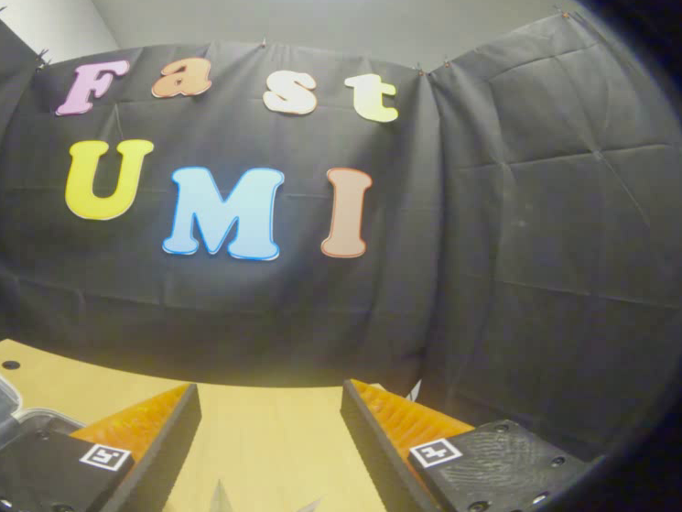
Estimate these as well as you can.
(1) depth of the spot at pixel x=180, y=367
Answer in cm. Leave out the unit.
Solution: 72
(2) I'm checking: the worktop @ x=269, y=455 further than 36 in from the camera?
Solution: No
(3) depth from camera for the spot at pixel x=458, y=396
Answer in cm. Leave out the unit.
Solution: 75
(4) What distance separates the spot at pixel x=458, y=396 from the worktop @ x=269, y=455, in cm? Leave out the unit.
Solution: 60
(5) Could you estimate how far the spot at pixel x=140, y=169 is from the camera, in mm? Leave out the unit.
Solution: 696
